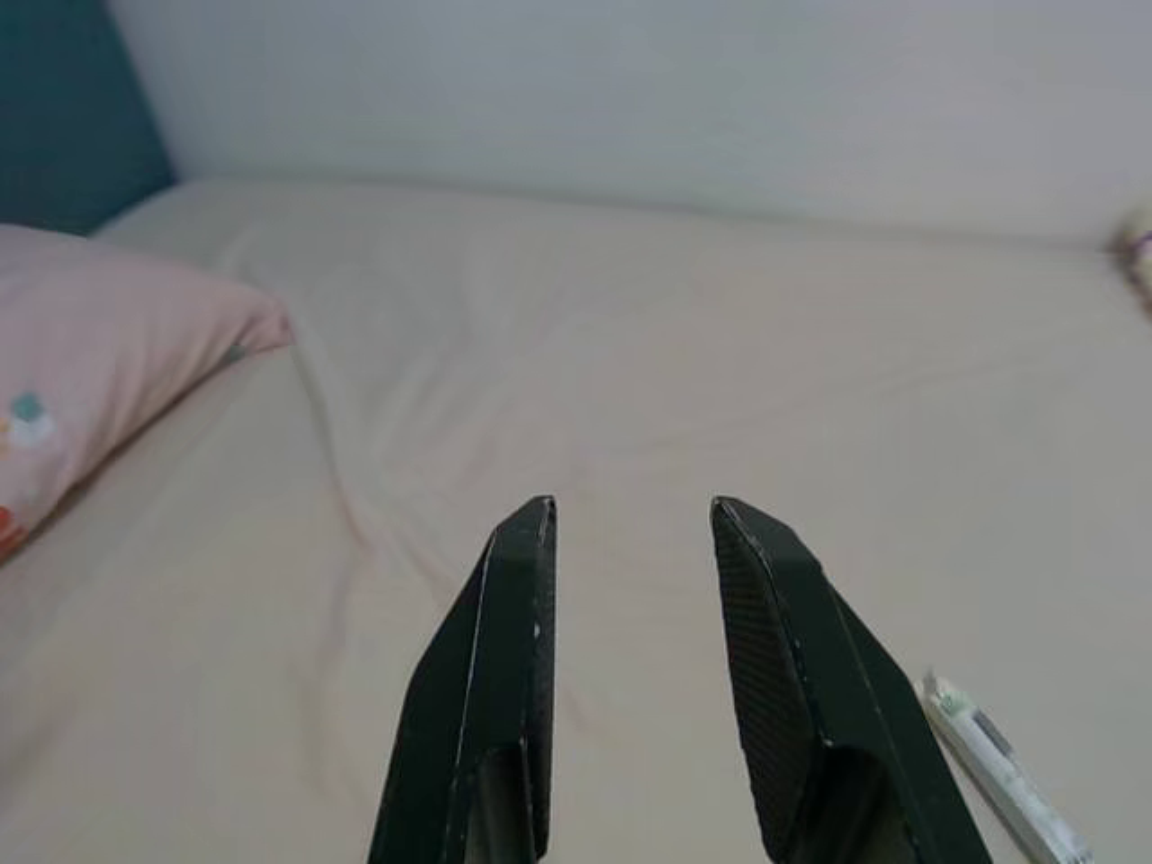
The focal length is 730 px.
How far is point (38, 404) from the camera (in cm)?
54.0
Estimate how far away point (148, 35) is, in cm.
93.3
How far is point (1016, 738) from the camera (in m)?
0.389
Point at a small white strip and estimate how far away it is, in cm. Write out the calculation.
Location: (990, 767)
Endpoints: (980, 791), (1017, 763)
Apparent size = √((1017 − 980)² + (791 − 763)²) = 46 px
True size ≈ 2.4 cm
Distance = focal length × true size / apparent size = 730 × 2.4 / 46 = 38.1 cm
